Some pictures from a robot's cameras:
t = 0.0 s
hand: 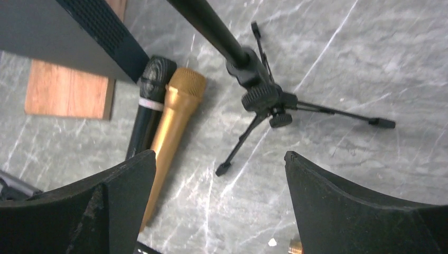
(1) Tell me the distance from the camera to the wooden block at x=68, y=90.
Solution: 406 millimeters
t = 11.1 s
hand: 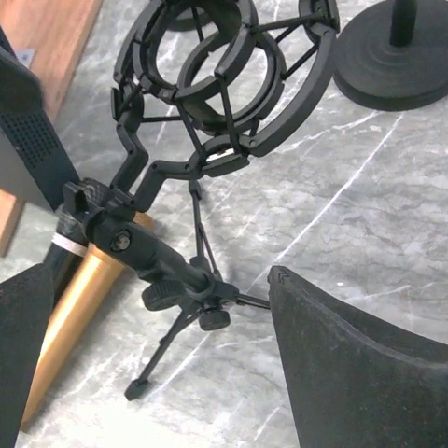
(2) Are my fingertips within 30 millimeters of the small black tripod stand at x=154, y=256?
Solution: no
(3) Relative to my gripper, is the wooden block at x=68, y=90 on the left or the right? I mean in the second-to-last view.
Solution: left
